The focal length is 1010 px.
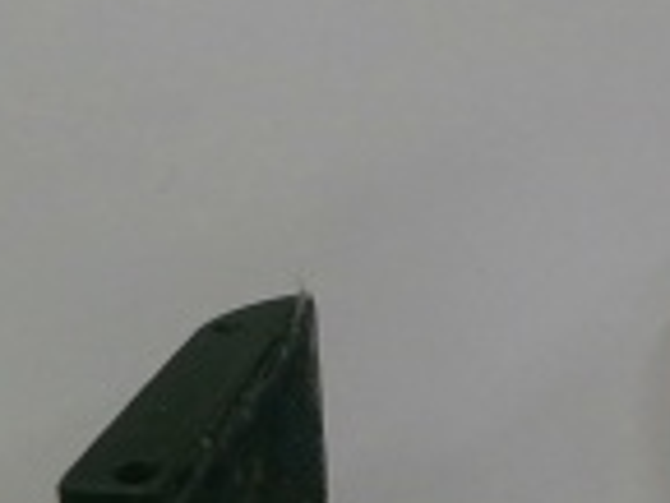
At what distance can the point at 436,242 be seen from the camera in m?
0.24

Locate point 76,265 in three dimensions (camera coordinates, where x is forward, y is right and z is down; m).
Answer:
(0.249, -0.058, 0.004)

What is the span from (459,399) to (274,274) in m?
0.06

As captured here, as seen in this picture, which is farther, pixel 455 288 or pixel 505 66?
pixel 505 66

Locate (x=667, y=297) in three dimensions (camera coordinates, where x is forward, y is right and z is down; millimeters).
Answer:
(228, 79, 11)

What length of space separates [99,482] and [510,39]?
24.3 centimetres

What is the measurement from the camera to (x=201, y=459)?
2.90 inches

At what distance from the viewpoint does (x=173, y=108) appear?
28.1cm

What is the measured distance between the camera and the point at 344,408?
21.7 cm

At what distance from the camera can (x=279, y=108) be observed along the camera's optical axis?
279 millimetres

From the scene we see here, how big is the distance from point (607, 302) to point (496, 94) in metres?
0.08

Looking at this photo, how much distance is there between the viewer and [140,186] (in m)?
0.26

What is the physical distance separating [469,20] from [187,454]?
0.803 feet

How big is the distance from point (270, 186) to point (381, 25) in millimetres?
69

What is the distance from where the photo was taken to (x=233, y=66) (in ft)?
0.95

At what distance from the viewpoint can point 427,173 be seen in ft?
0.85

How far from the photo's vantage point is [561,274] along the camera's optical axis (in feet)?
0.77

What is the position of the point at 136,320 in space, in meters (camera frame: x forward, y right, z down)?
(0.237, -0.043, 0.016)

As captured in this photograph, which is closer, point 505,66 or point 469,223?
point 469,223

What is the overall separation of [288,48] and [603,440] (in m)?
0.15
